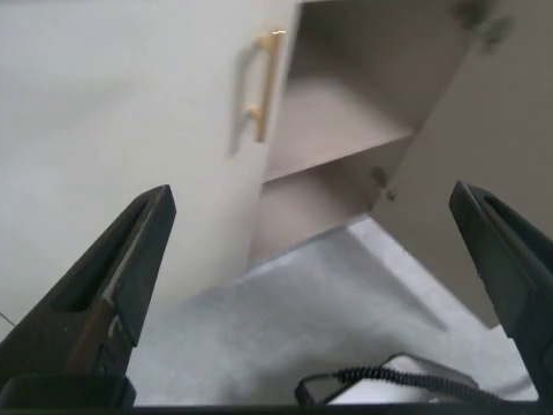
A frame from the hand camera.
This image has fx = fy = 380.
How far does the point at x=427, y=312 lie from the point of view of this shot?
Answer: It's about 40.3in away.
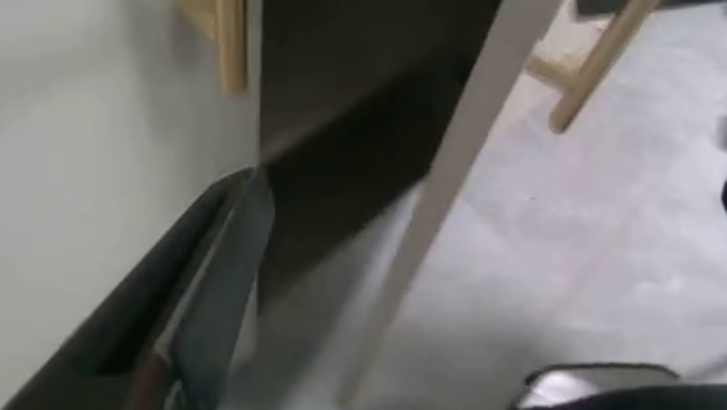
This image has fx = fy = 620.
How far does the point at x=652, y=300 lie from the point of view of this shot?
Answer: It's about 35.6in away.
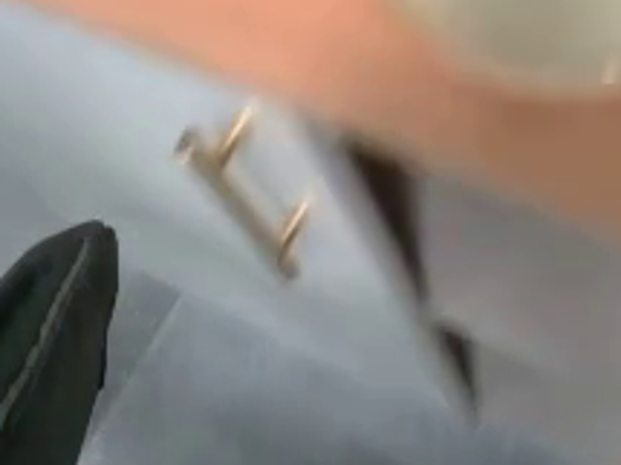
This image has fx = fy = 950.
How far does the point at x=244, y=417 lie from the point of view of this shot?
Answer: It's about 44.1in away.
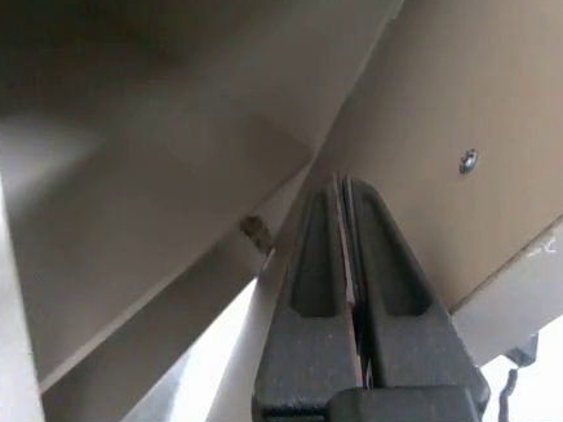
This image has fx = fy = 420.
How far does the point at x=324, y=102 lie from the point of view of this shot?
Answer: It's about 18.6in away.
